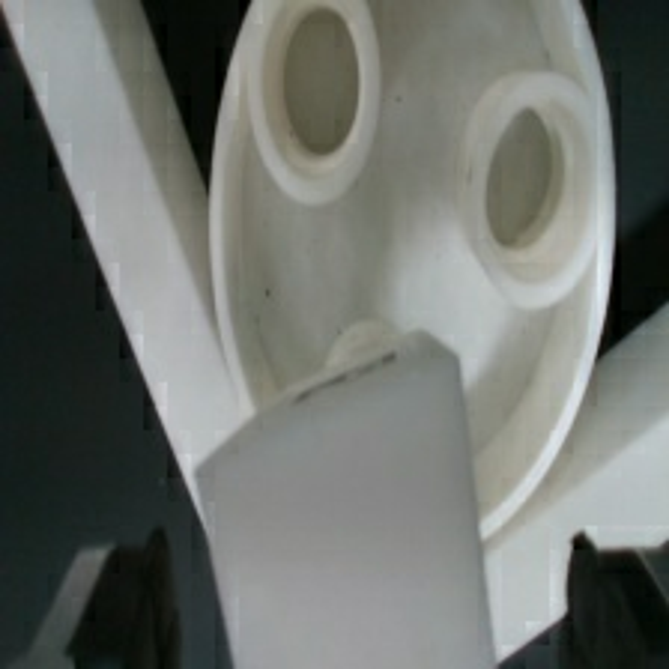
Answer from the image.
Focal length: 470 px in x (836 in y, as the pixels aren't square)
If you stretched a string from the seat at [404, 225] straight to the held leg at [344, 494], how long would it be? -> 8.3 centimeters
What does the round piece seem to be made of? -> It seems to be made of white plastic.
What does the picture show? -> A close-up of a white round piece with raised ring-shaped sockets, with pale bar-like parts around and in front of it on a dark background.
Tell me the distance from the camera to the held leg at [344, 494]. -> 6.6 centimeters
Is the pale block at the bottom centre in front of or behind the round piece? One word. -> Front
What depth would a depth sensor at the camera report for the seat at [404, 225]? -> 14.1 centimeters
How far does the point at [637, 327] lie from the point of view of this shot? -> 15.0 centimeters
